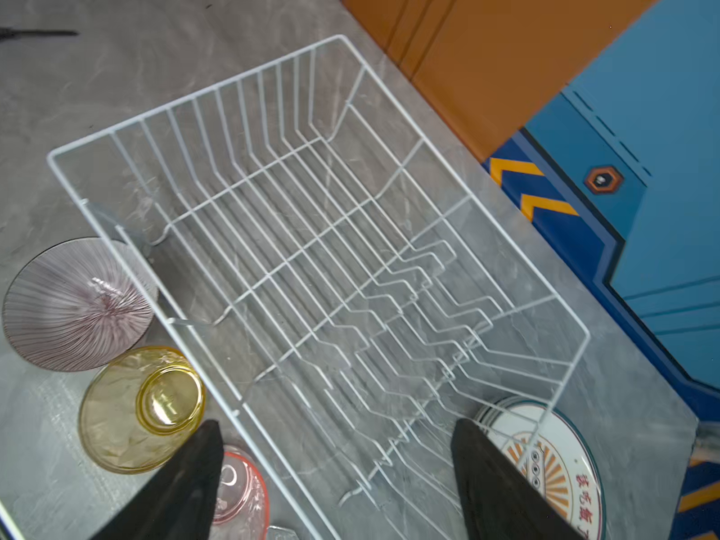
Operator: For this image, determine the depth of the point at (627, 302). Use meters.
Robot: Around 0.548 m.
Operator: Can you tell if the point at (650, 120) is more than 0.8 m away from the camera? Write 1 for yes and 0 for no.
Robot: 0
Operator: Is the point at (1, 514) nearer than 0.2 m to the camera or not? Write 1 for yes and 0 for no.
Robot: 0
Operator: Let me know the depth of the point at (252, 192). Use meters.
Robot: Around 0.392 m.
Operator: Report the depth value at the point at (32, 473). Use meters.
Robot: Around 0.253 m.
